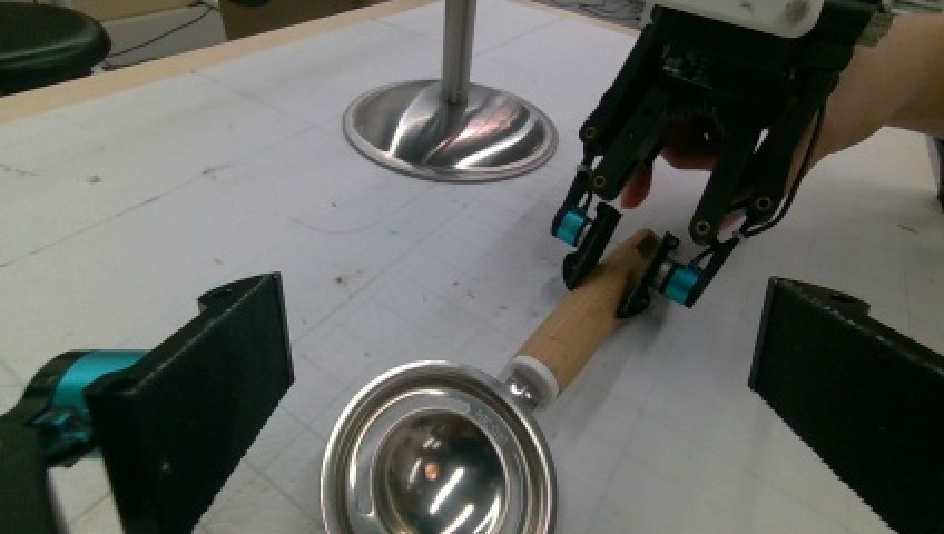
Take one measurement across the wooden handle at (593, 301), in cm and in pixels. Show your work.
Physical size ~ 2.2 cm
Edge pixels: (577, 287), (616, 320)
Apparent size = sqrt((616 - 577)**2 + (320 - 287)**2) = 51 px
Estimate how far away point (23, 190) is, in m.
0.241
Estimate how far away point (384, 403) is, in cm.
16.7
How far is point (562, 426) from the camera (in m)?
0.178
